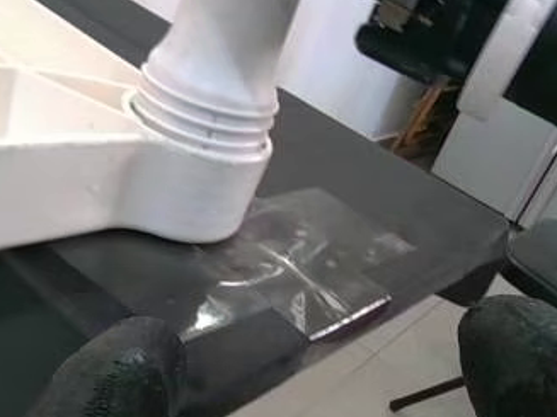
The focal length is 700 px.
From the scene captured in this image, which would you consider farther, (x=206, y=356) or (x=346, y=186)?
(x=346, y=186)

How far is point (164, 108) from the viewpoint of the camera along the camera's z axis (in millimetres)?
244

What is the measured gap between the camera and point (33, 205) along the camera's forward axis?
0.211m

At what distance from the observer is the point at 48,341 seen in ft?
0.636

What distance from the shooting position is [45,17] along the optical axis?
0.298 metres

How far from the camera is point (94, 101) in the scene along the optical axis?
0.807 ft

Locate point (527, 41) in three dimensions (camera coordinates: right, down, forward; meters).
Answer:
(0.062, -0.041, 0.178)

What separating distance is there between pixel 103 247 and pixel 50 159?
5.1 cm

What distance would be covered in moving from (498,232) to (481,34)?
230mm

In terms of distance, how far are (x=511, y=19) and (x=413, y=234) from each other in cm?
18.7

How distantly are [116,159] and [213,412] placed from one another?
8.8 cm

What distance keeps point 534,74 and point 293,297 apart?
118 mm

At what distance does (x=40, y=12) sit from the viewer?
0.299 meters

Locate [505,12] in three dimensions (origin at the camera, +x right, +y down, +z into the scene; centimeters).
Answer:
(5.6, -4.8, 17.8)

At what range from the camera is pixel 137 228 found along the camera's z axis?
255 mm

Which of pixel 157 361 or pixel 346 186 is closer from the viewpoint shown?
pixel 157 361

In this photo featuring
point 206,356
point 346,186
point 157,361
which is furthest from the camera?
point 346,186

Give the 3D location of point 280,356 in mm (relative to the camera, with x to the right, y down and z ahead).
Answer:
(0, 49, 225)

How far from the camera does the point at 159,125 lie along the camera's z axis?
243 mm

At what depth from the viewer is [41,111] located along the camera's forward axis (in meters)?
0.246

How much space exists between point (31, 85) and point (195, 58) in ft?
0.188

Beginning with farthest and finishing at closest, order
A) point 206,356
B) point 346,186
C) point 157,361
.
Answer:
point 346,186
point 206,356
point 157,361
